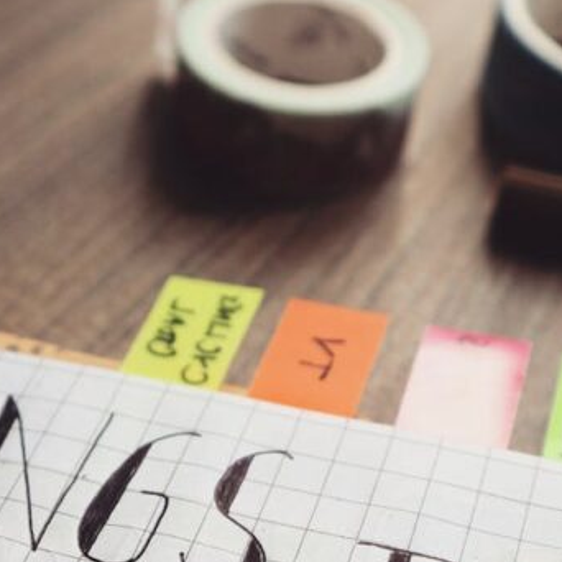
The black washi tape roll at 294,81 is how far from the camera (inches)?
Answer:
approximately 9.2 inches
